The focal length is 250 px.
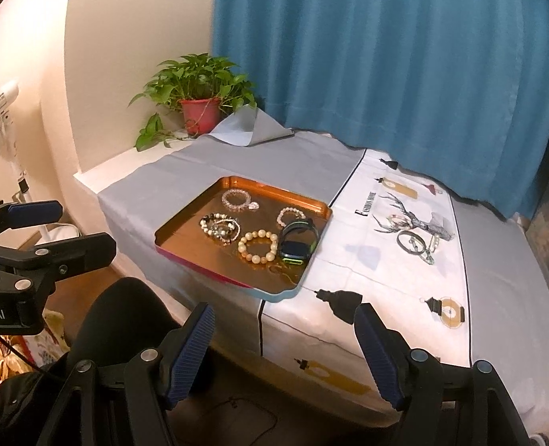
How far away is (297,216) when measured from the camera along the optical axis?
0.472 metres

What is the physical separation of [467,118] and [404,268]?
1.728ft

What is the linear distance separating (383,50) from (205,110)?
605 millimetres

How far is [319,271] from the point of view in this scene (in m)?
0.362

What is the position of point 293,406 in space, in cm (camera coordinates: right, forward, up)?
(5.2, 59.5, -55.9)

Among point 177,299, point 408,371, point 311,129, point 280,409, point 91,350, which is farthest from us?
point 311,129

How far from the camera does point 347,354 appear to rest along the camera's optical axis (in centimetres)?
27.6

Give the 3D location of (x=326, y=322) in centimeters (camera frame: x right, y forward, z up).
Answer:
(6.6, 29.2, -12.8)

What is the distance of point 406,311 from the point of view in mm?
306

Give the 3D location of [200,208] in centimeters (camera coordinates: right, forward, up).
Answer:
(-14.7, 47.5, 3.1)

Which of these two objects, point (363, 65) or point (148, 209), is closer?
point (148, 209)

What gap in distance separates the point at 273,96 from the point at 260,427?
1103 millimetres

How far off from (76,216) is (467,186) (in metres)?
1.625

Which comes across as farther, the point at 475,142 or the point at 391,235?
the point at 475,142

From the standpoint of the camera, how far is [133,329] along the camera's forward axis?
0.880 feet

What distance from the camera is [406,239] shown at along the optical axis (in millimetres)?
444

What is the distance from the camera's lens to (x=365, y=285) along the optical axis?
1.130ft

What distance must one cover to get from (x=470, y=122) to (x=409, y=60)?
0.880 ft

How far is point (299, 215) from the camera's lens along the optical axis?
0.472m

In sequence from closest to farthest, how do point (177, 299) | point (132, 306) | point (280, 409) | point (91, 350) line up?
point (91, 350), point (132, 306), point (177, 299), point (280, 409)

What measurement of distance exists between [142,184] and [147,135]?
31.5 cm

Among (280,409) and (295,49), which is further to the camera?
(295,49)

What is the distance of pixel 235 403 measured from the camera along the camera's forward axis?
1.946ft
